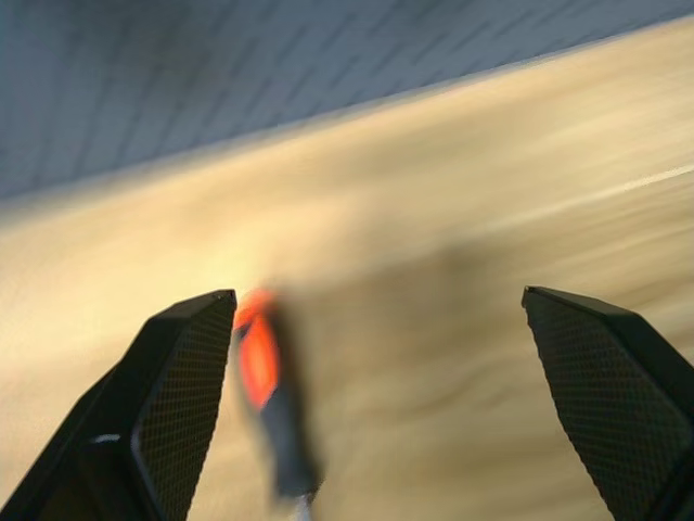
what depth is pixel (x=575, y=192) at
Its depth is about 20.9 centimetres.
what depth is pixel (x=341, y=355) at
Its depth is about 19.2 centimetres.
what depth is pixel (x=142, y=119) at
Its depth is about 23.5 centimetres.
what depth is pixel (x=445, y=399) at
Its depth is about 17.9 centimetres.
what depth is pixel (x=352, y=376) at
Its depth is about 18.8 centimetres.
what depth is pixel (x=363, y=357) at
Its depth is about 19.1 centimetres.
